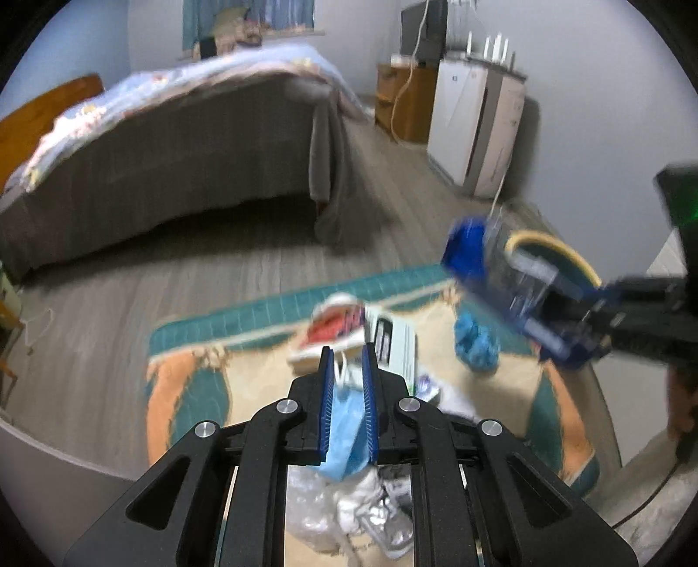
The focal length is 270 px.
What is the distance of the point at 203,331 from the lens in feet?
0.99

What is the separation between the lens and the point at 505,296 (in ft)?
0.52

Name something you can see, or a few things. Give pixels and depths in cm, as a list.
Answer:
- rug (188, 393): 25.5 cm
- crumpled blue glove (476, 340): 28.9 cm
- light blue face mask (347, 432): 19.3 cm
- white box (395, 349): 27.6 cm

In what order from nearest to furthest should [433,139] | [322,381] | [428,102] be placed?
[322,381] < [433,139] < [428,102]

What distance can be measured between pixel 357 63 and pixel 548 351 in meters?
3.29

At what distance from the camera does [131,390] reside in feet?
1.47

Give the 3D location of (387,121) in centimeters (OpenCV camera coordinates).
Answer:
(24.0, -105.2, 145.2)

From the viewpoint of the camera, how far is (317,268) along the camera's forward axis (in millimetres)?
724

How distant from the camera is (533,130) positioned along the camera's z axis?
0.77 meters

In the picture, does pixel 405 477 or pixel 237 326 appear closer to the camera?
pixel 405 477

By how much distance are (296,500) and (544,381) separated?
1.049ft

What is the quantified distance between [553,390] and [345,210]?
82.5cm

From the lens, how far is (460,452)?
2.42 inches

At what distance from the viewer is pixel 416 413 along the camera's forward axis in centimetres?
7.2

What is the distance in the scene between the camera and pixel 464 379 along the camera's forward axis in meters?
0.28

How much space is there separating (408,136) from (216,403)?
1651mm

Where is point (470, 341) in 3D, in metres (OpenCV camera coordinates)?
(0.144, 0.064, 0.293)

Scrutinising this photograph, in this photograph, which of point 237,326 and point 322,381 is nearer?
point 322,381
